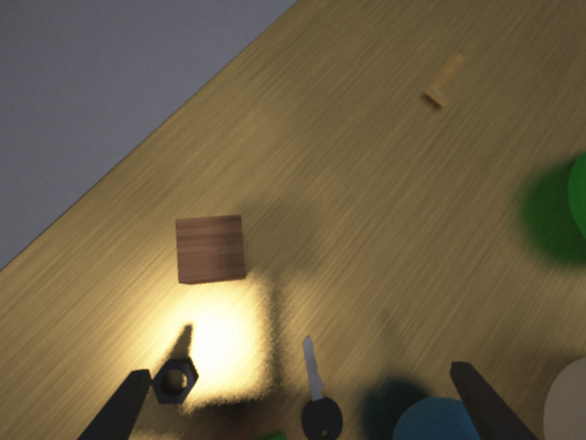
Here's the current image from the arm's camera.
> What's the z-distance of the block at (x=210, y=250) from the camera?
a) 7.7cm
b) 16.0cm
b
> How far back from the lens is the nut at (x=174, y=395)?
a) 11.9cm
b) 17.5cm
b
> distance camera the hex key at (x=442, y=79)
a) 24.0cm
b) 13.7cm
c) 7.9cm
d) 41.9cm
a
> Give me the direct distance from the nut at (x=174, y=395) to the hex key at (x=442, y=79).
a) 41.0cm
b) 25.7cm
b
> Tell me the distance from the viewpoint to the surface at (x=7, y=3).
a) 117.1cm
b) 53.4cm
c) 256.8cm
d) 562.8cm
a
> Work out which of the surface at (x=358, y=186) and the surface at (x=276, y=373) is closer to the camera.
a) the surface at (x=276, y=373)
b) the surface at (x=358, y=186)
a
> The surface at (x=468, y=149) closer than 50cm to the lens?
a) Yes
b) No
a
